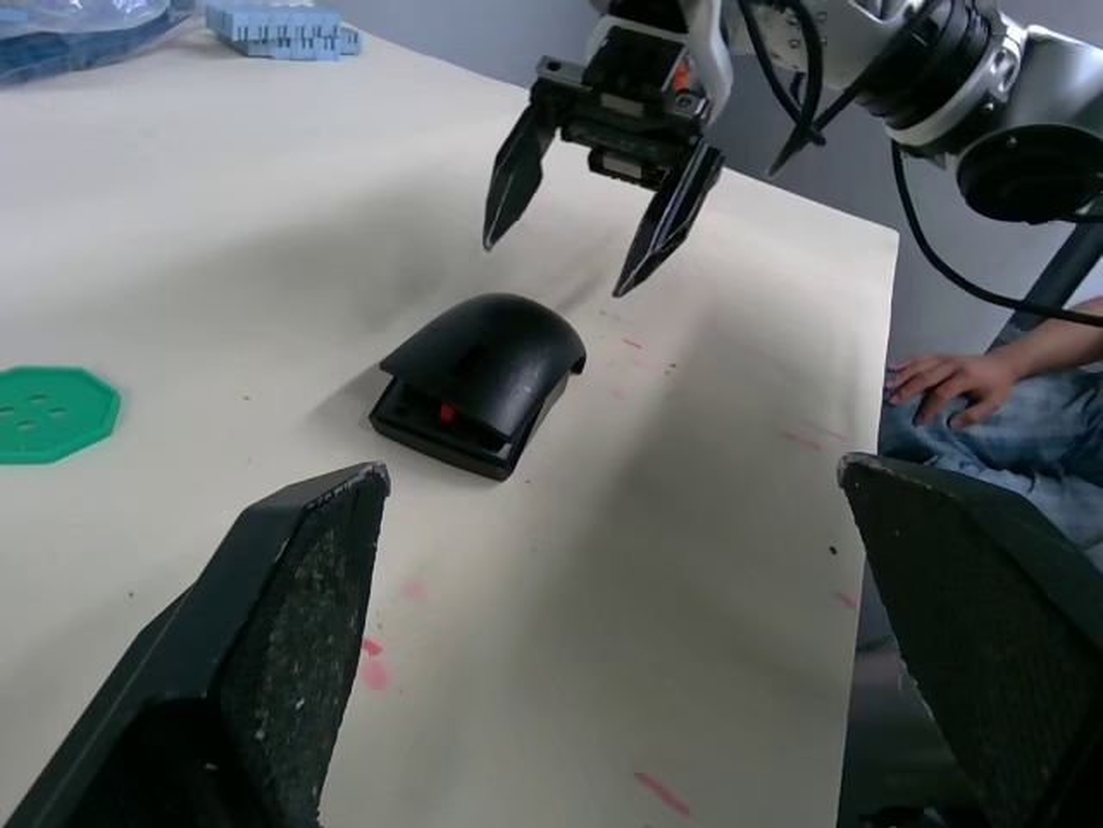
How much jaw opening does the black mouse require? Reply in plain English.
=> That'd be about 0.061 meters.
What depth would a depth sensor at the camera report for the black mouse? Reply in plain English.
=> It's roughly 0.258 meters from the lens.
